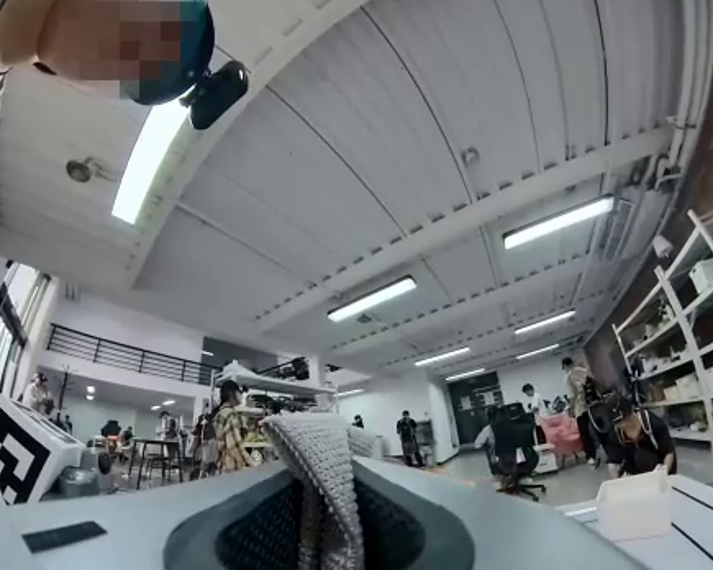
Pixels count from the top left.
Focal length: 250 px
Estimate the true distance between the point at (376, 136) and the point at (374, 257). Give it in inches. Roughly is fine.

54in

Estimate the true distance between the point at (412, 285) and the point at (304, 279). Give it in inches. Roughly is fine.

54in

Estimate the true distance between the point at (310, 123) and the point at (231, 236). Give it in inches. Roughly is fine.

54in

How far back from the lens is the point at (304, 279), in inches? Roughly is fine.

Close to 126in.

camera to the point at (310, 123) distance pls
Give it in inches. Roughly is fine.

Maybe 66in.

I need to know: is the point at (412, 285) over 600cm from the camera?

no

